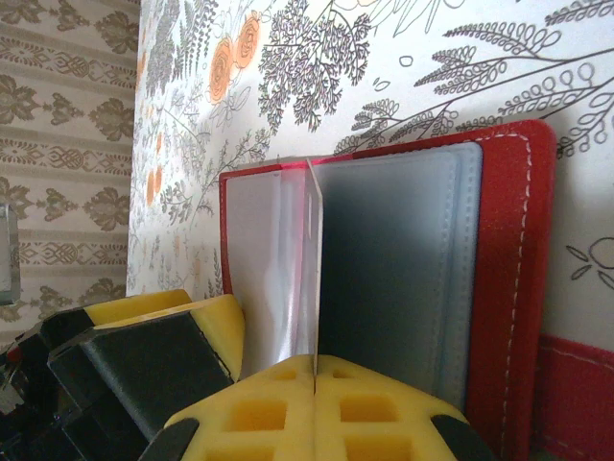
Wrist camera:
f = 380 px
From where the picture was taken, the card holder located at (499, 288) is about 7.6 centimetres away.
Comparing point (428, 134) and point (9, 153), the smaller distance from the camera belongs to point (428, 134).
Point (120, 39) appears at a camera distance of 59.6 centimetres.
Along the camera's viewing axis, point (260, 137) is 18.4 centimetres out.
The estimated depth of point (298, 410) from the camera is 6.6 centimetres.
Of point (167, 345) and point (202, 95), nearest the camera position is point (167, 345).
